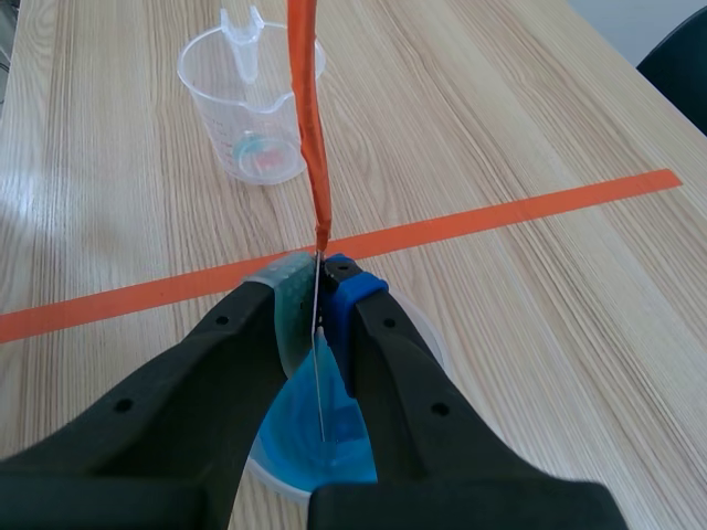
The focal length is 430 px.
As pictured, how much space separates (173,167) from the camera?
13.47 inches

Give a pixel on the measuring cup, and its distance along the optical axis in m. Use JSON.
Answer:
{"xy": [251, 106], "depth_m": 0.255}

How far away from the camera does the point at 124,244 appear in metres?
0.303

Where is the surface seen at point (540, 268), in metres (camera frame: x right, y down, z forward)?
(0.129, 0.004, 0.308)

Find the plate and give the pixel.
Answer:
(320, 381)

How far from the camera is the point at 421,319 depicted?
28.4 centimetres

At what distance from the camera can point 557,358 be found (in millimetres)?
274

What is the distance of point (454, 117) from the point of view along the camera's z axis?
1.274 feet

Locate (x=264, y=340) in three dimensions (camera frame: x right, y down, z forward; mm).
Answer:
(-21, 17, 96)

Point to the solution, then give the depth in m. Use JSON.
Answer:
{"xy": [314, 436], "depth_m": 0.230}

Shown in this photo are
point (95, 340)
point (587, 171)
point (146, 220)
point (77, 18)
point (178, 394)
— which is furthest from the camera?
point (77, 18)

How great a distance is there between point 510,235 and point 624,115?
0.197 metres

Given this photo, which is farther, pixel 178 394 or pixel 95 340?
pixel 95 340

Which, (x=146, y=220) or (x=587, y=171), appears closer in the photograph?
(x=146, y=220)

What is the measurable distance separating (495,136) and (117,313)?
0.326 meters

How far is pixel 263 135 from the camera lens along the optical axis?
277mm

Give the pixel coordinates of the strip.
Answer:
(312,133)

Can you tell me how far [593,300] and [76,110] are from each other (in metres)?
0.444

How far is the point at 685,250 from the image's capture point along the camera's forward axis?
0.322 meters

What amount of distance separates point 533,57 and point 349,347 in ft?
1.470

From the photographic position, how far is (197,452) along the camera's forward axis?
73 millimetres
